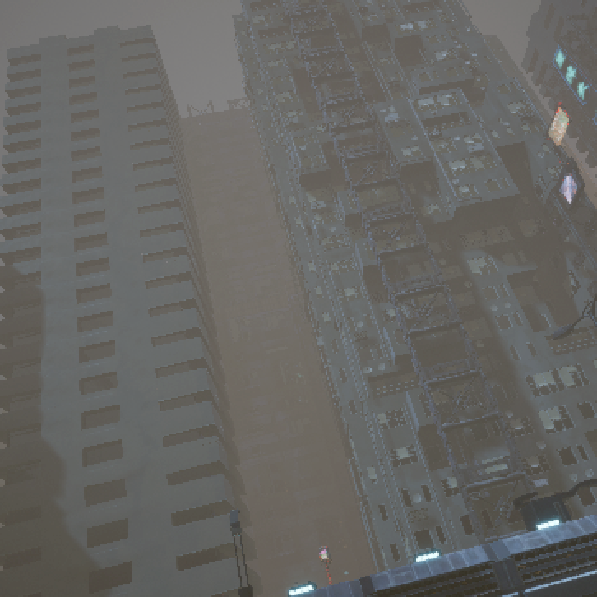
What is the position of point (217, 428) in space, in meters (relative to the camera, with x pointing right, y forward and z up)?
(-6.28, 40.76, -10.38)

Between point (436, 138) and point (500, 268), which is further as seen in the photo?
point (436, 138)

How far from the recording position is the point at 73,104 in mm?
63919

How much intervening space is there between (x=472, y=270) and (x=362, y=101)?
71.3 feet

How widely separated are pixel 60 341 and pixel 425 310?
30.2m

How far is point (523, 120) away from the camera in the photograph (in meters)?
52.2

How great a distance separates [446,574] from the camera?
2013 centimetres

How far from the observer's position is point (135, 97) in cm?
6290

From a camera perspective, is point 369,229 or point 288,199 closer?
point 369,229

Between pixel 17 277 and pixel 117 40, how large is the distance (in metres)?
34.8

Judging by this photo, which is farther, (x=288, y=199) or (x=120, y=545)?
(x=288, y=199)

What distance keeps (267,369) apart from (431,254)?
134 feet

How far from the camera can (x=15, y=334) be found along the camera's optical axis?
46.3m

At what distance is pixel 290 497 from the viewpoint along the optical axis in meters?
67.2

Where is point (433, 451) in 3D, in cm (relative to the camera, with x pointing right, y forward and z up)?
(1043, 3871, -1186)

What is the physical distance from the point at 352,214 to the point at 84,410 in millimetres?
28130

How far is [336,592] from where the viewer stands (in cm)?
2042

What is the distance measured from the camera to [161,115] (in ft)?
200

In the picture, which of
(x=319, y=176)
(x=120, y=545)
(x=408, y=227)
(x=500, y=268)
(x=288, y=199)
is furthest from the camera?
(x=288, y=199)

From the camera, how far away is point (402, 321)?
133ft

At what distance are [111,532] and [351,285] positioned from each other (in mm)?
27033

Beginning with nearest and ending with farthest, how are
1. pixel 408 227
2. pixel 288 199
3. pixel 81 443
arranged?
pixel 81 443, pixel 408 227, pixel 288 199

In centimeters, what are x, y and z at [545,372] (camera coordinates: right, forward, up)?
(1956, 4013, -595)
